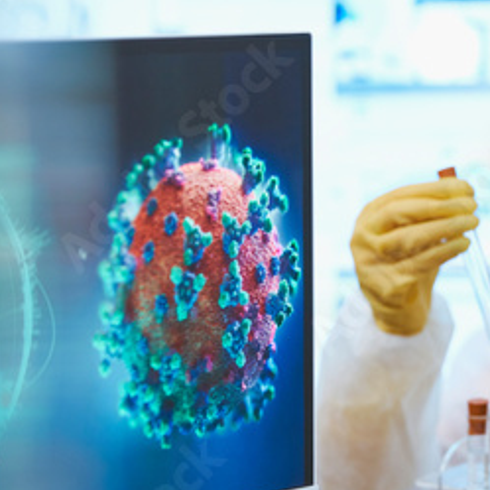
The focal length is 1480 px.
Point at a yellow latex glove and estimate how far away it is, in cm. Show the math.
Pixel: (410, 248)
Edge pixels: (376, 321), (447, 178)
Apparent span = √((447 − 376)² + (321 − 178)²) = 160 px
Actual span ≈ 12.4 cm
Depth = focal length × actual span / apparent span = 1480 × 12.4 / 160 = 114.7 cm
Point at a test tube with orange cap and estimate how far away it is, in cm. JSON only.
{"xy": [483, 286], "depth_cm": 117.6}
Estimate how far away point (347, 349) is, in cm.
119.4
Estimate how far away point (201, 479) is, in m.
0.950
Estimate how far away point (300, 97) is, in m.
0.985
